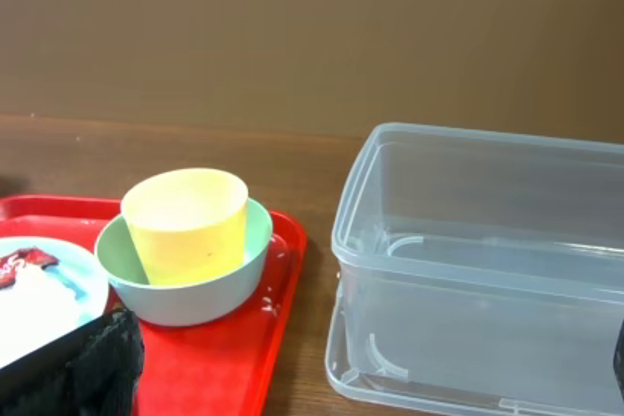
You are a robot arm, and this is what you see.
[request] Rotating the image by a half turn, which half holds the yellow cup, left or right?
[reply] right
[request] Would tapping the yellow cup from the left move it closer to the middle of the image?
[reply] yes
